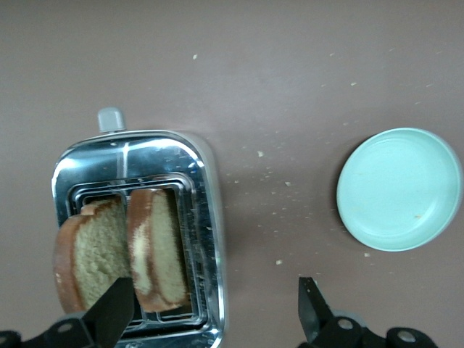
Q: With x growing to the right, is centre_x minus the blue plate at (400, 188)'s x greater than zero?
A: No.
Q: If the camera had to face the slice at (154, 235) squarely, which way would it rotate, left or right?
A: Left.
